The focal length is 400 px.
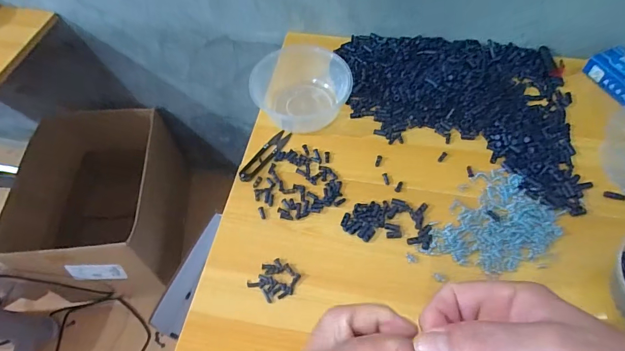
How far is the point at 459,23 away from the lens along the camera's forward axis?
0.636 meters

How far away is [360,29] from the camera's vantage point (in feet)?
2.228

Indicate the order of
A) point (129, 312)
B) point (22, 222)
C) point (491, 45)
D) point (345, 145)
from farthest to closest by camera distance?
point (129, 312) > point (22, 222) > point (491, 45) > point (345, 145)

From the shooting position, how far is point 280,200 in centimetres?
52.4

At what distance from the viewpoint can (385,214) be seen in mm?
504

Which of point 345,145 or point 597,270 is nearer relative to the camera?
point 597,270

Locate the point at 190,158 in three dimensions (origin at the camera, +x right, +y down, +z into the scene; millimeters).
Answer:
(-335, -48, 1103)

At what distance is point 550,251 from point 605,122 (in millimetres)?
231

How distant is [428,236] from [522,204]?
129mm

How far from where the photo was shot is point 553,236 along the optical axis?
18.79 inches

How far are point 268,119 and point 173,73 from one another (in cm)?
38.3

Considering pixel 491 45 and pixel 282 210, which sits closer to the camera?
pixel 282 210

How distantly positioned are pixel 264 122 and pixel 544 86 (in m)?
0.429

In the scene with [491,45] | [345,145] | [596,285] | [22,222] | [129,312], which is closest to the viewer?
[596,285]

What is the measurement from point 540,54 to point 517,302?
560 millimetres

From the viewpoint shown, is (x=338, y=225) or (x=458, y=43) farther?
(x=458, y=43)

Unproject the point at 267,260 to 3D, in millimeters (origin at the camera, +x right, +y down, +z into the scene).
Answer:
(-54, 102, 479)

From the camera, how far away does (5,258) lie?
787mm

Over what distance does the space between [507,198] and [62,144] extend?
36.88 inches

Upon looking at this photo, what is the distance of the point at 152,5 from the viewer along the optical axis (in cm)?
73.5

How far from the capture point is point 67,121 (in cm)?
93.9

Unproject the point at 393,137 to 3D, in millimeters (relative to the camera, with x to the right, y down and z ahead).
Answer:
(116, -55, 572)

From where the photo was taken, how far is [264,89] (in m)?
0.592
